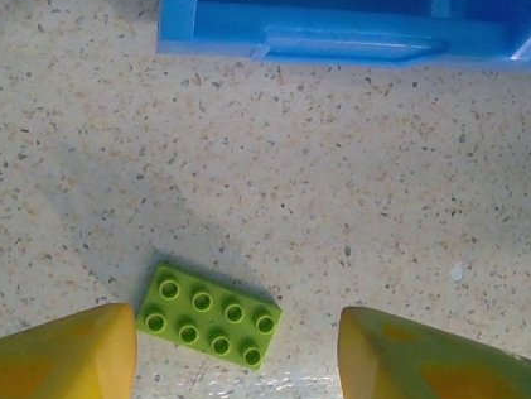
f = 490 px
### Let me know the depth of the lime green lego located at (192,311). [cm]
22.5 cm

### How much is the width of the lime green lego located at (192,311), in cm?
3.1 cm

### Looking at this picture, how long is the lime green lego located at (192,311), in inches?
2.4 in

